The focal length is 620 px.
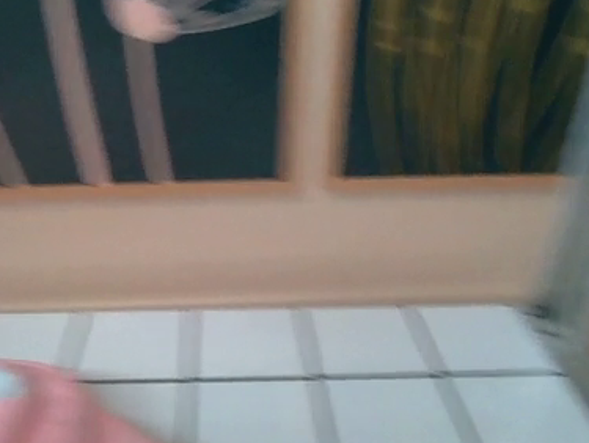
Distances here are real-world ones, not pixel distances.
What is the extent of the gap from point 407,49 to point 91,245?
316mm

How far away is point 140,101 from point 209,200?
10.3cm

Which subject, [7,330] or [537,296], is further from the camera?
[537,296]

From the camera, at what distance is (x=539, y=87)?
55.1cm

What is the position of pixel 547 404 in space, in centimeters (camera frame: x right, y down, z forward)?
(19.0, 13.8, 47.8)

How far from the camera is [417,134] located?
554 millimetres

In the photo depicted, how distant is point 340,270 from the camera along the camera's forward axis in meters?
0.596

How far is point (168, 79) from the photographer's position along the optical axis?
505 millimetres

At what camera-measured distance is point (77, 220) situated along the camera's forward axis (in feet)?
1.775

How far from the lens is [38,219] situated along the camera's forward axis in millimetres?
535

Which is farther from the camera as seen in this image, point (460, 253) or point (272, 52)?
point (460, 253)

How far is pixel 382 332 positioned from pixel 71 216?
0.294 meters

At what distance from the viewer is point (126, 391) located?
0.457 meters

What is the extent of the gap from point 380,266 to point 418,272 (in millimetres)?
38

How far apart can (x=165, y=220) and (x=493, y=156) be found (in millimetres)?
293

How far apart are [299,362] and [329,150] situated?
18.2cm

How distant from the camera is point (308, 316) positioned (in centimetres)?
56.2

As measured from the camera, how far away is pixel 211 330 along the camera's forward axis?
53.5cm

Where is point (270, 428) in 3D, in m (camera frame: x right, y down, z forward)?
(-0.016, 0.148, 0.434)

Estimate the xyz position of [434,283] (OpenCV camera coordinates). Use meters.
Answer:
(0.133, 0.061, 0.615)

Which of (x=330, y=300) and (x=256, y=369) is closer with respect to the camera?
(x=256, y=369)
